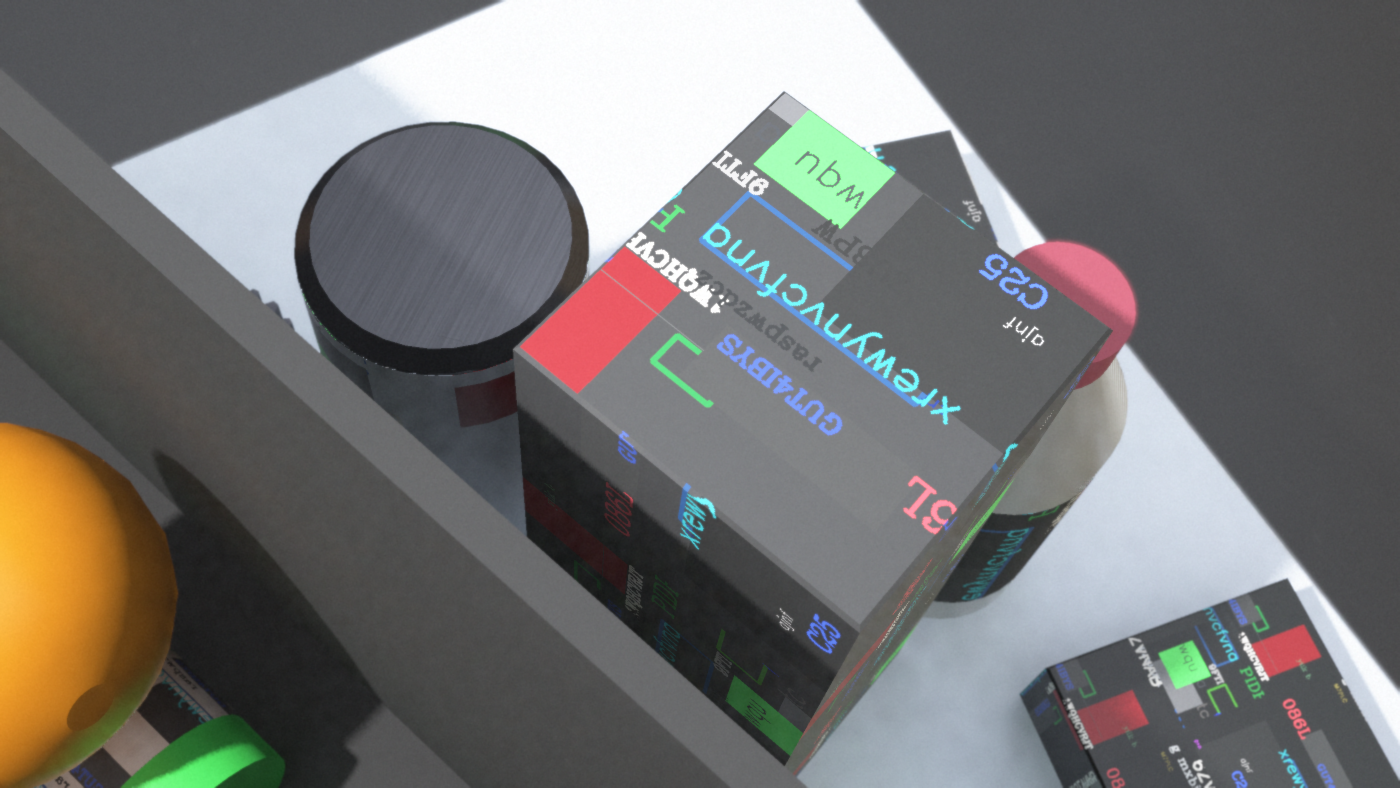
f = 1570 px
Prompt: Range to the can @ column 442, row 284 in mm?
Response: about 346 millimetres

Prompt: Range to the spot at column 1190, row 726 in mm?
Response: about 412 millimetres

Prompt: Range to the spot at column 82, row 505 in mm?
Response: about 319 millimetres

